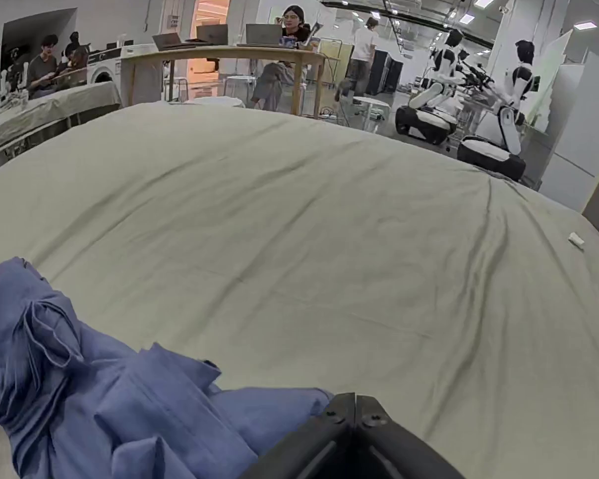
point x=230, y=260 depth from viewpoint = 0.307 meters
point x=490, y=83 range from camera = 1.894 meters
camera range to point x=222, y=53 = 1.632 meters
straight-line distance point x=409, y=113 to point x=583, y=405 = 3.571 meters
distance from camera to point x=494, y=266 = 0.343 meters
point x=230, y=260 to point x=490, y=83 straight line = 2.757 meters
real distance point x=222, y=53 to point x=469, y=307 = 2.037 meters
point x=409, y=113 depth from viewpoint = 3.097 meters
